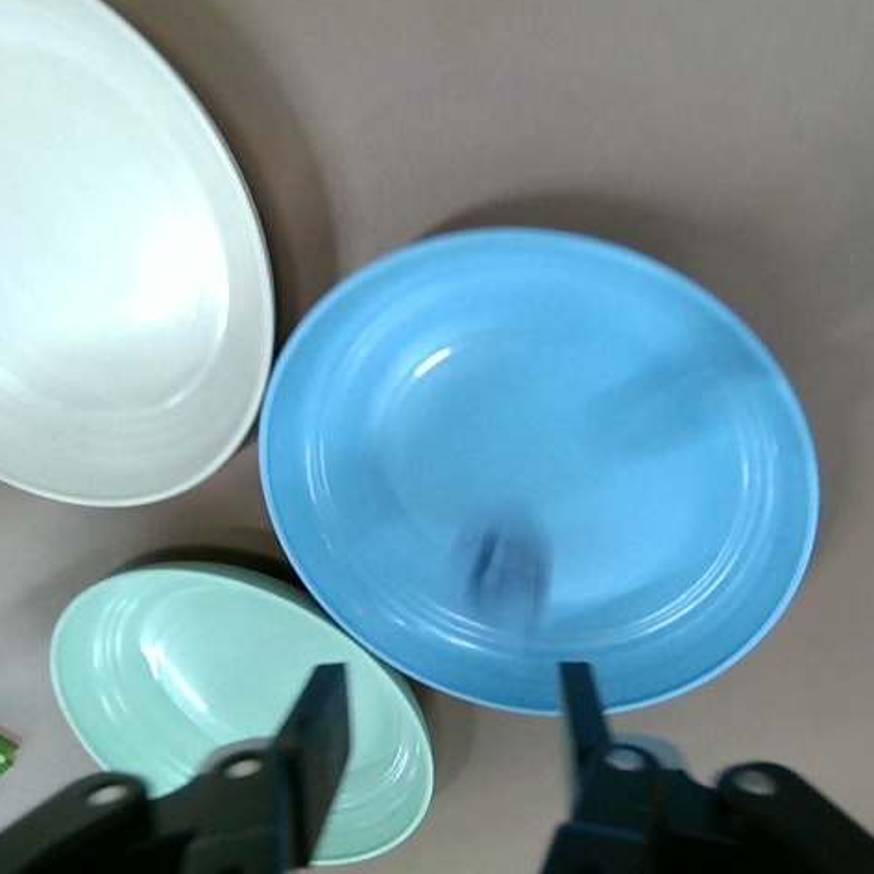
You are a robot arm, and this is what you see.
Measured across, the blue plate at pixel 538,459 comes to 19 cm.
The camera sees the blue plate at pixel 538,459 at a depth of 26 cm.
